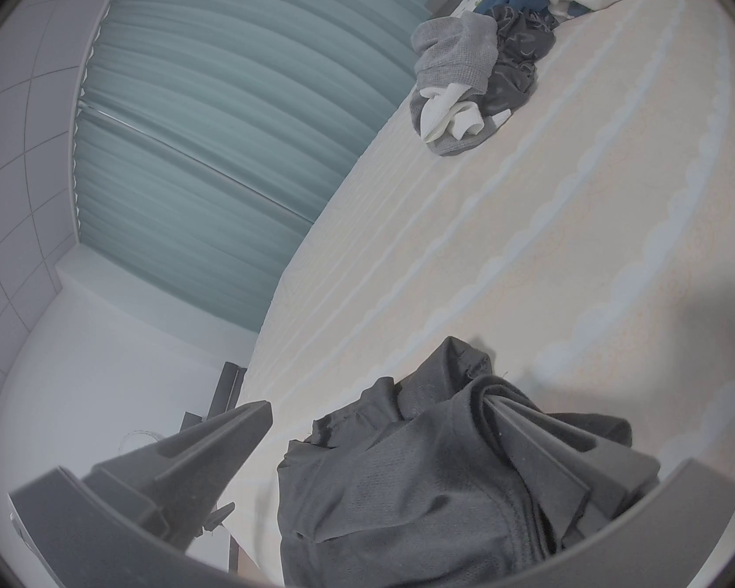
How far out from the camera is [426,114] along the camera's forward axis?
24.7 cm

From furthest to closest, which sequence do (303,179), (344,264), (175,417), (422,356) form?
(175,417) > (303,179) > (344,264) > (422,356)

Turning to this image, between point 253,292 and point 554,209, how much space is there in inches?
92.50

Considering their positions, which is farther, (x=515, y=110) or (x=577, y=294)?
(x=515, y=110)

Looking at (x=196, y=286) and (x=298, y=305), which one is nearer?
(x=298, y=305)

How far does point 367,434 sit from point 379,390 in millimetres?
41

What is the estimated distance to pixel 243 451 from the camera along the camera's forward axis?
2.58 inches

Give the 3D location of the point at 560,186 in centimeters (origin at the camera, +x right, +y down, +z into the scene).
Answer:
(13.9, -7.6, 12.3)

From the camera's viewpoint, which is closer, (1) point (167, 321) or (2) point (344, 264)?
(2) point (344, 264)

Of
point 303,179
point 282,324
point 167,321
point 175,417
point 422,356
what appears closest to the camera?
point 422,356

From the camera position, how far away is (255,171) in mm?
1356

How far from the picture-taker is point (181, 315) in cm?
204.9

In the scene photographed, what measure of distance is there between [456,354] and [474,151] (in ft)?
0.79

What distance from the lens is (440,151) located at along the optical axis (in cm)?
27.3

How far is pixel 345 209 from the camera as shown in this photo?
2.294 ft

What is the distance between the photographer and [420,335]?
0.625 feet

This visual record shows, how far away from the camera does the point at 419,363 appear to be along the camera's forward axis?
0.580 ft

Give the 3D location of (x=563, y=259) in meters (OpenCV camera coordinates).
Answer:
(0.118, -0.020, 0.109)

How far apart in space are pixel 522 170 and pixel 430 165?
0.594ft

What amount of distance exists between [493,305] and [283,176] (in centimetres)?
163.8

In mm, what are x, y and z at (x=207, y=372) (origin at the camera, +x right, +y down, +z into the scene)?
(-1672, 823, 2023)

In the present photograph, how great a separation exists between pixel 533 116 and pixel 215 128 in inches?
68.94

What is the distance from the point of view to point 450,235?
21.1 centimetres
